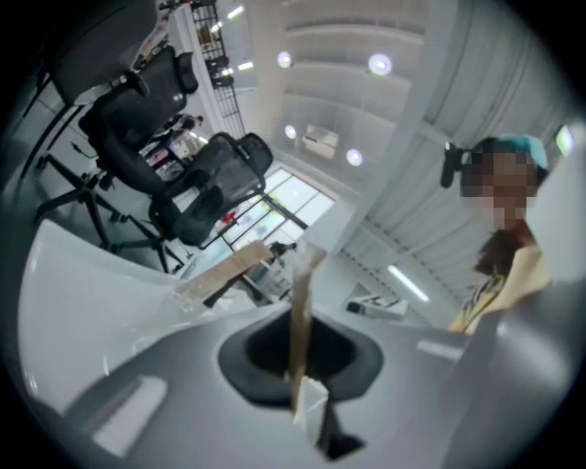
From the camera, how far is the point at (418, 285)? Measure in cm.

About 227.0 centimetres.

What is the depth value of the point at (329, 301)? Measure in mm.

About 3481 millimetres.

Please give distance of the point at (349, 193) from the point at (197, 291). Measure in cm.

About 532.1 centimetres.

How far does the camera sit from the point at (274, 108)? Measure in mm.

About 4617 millimetres.

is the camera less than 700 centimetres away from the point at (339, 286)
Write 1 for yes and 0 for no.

1

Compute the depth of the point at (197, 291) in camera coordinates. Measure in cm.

About 21.7 centimetres.

